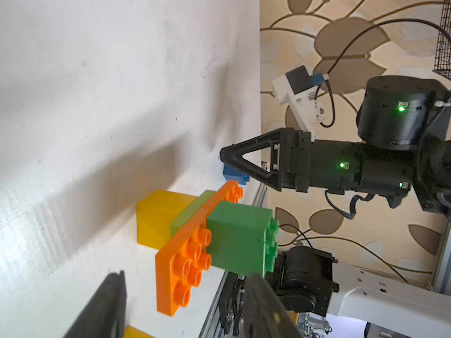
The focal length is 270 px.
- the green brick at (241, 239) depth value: 165 millimeters.
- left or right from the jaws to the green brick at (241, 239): Right.
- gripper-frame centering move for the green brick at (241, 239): Right by 34 millimeters and down by 40 millimeters.
